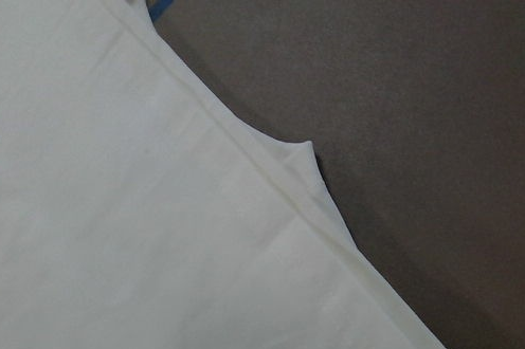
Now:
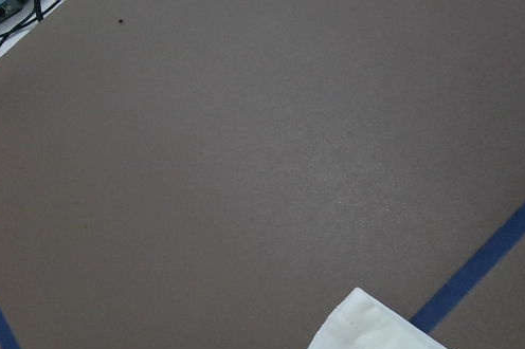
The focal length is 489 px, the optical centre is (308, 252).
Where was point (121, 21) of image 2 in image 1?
out of view
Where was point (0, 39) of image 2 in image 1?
out of view
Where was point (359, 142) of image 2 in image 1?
out of view
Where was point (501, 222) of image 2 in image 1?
out of view
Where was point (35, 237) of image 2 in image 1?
out of view
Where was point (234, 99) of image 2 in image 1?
out of view
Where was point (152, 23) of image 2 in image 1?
out of view
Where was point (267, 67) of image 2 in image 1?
out of view
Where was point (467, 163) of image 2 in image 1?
out of view
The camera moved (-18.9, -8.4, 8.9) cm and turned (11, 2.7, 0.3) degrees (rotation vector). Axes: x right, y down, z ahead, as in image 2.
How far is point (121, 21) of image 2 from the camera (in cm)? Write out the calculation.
In image 1: out of view, so can't triangulate
Depth by eye: about 37.3 cm
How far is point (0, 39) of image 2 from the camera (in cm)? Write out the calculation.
In image 1: out of view, so can't triangulate
Depth by eye: about 61.2 cm
